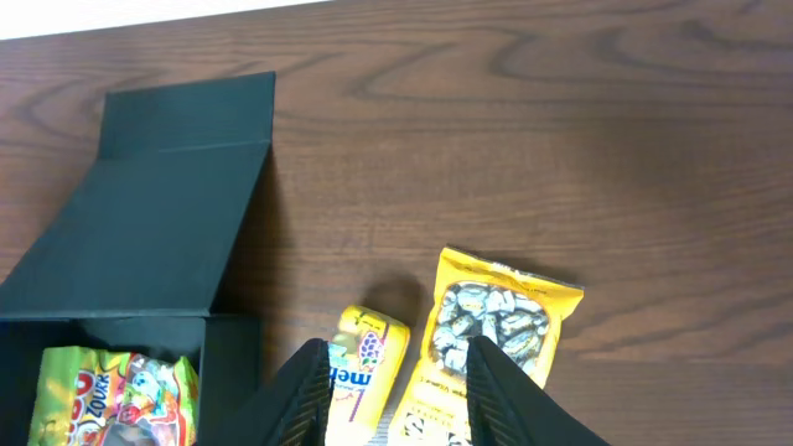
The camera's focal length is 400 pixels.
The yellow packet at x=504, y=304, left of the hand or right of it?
right
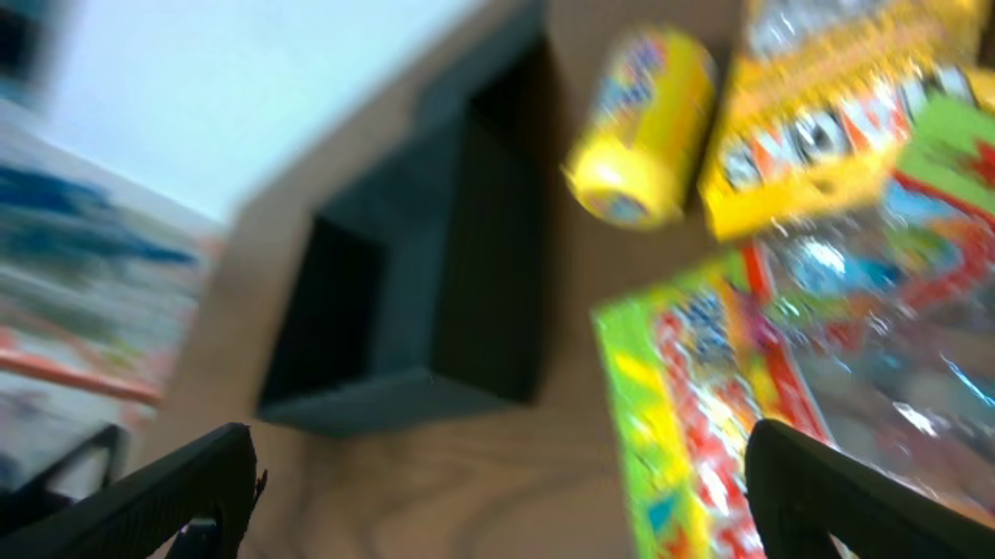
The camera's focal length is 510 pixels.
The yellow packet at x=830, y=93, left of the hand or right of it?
right
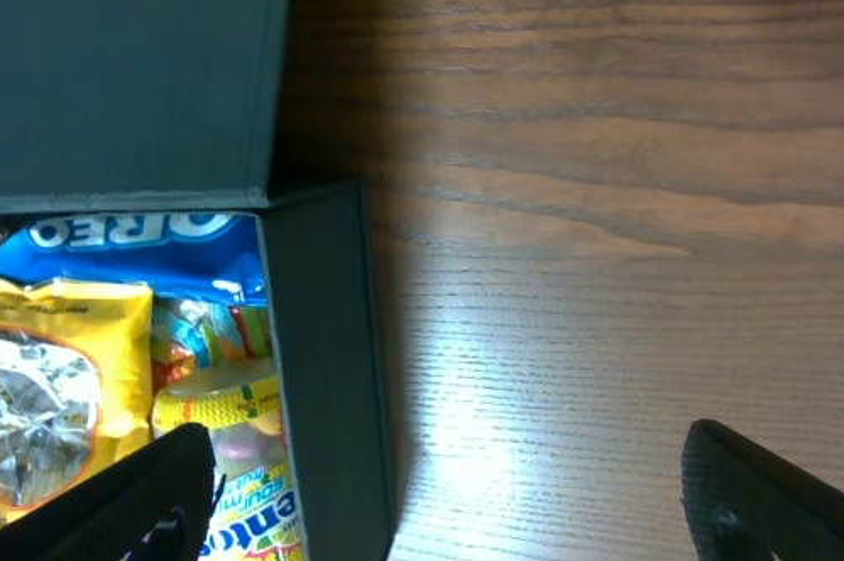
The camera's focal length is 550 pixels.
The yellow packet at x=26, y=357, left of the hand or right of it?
left
